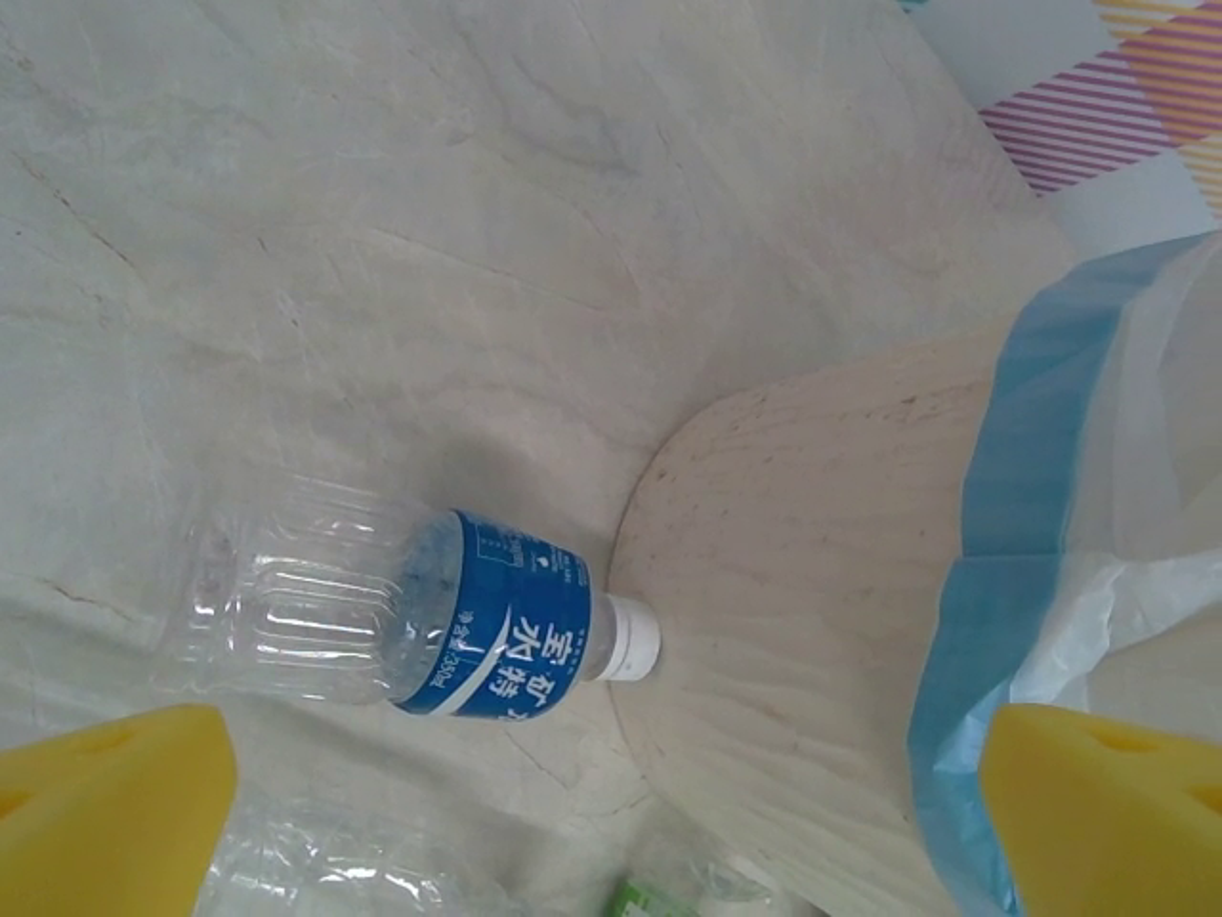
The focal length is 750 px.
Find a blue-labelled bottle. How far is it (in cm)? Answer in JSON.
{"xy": [329, 591], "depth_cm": 25.4}
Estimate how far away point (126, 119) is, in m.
0.230
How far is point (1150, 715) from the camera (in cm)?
13.1
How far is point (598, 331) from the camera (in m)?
0.322
